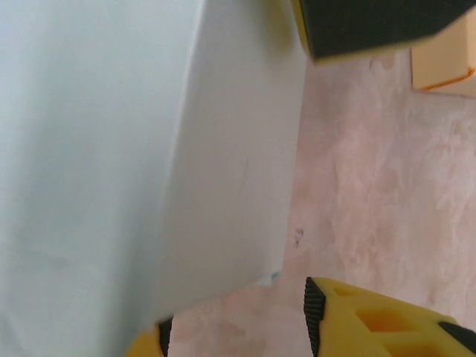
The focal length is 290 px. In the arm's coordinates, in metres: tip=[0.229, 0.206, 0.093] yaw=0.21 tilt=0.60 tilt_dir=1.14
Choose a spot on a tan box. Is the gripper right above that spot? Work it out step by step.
Tan box: at (443, 59)
Spot straight below the gripper: (183, 244)
Gap right in the image ≈ 0.185 m
Gap up in the image ≈ 0.127 m
Image right, in the arm's axes = (cos(yaw), sin(yaw)) = (cos(0.21), sin(0.21)) = (0.978, 0.208)
Image up, in the arm's axes = (-sin(yaw), cos(yaw)) = (-0.208, 0.978)
Move = gap right * image right + gap up * image up = 0.185 * (0.978, 0.208) + 0.127 * (-0.208, 0.978) = (0.155, 0.163) m
New position = tip + move = (0.229, 0.206) + (0.155, 0.163) = (0.384, 0.369) m
Length of the move = sqrt(0.155^2 + 0.163^2) = 0.225 m
Lined up (within 0.02 m)? 0.225 >= 0.02, so no
